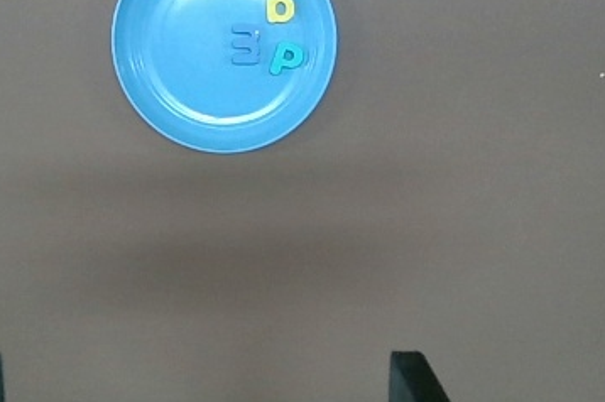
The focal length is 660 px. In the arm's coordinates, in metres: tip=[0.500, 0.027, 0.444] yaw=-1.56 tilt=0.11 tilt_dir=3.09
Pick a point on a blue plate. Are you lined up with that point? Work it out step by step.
Blue plate: pixel (225, 22)
Where the gripper would land: (231, 90)
Gap right in the picture ≈ -0.004 m
Gap up in the picture ≈ 0.061 m
Picture right, in the arm's axes = (cos(yaw), sin(yaw)) = (cos(-1.56), sin(-1.56)) = (0.011, -1.000)
Picture up, in the arm's axes = (-sin(yaw), cos(yaw)) = (1.000, 0.011)
Move = gap right × picture right + gap up × picture up = -0.004 × (0.011, -1.000) + 0.061 × (1.000, 0.011) = (0.061, 0.005) m
Target = tip + move = (0.500, 0.027) + (0.061, 0.005) = (0.561, 0.032) m
Distance to move = √(0.061² + 0.005²) = 0.061 m
Lined up (within 0.02 m)? 0.061 ≥ 0.02, so no
